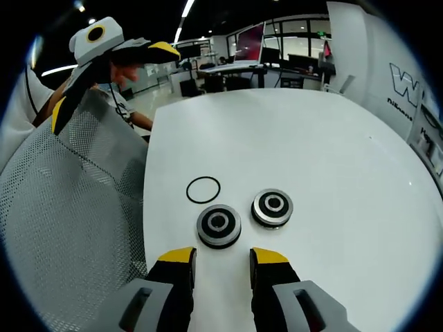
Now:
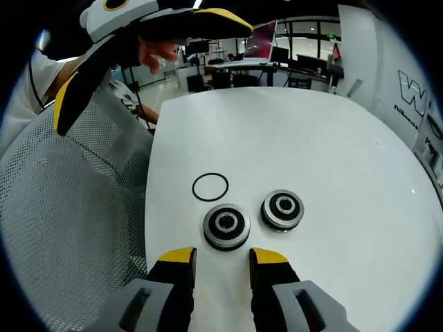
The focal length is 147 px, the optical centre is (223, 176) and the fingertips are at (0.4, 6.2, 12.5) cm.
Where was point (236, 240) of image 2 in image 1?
[228, 238]
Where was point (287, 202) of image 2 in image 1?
[276, 200]
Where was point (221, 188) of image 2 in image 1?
[213, 190]
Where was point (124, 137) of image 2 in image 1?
[120, 145]
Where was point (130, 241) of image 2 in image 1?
[130, 245]
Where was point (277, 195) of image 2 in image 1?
[266, 194]
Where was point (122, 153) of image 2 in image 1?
[118, 162]
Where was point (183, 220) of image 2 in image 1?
[179, 222]
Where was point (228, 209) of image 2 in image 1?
[220, 209]
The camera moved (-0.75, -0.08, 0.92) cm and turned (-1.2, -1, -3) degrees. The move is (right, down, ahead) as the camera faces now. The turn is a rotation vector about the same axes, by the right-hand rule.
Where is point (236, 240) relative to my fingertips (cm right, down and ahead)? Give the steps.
In image 1: (228, 238)
Lens distortion: small
Corrected for the turn = (228, 238) rotated by (1.2, 1, 3) degrees = (227, 235)
Shift in x = 227 - 236 = -9 px, too small to triangulate
Estimated depth ≈ 11.3 cm
Right of the camera ≈ 1.1 cm
Down from the camera ≈ 5.4 cm
Offset = (right, down, depth) - fingertips = (1.1, 5.4, 11.3) - (0.4, 6.2, 12.5) = (0.7, -0.8, -1.2) cm
Between the fingers? yes
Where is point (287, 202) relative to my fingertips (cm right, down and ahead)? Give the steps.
In image 1: (276, 200)
Lens distortion: too large to triangulate
Estimated depth ≈ 13.2 cm
Right of the camera ≈ 6.3 cm
Down from the camera ≈ 2.6 cm
Offset = (right, down, depth) - fingertips = (6.3, 2.6, 13.2) - (0.4, 6.2, 12.5) = (5.9, -3.6, 0.7) cm
Between the fingers? no
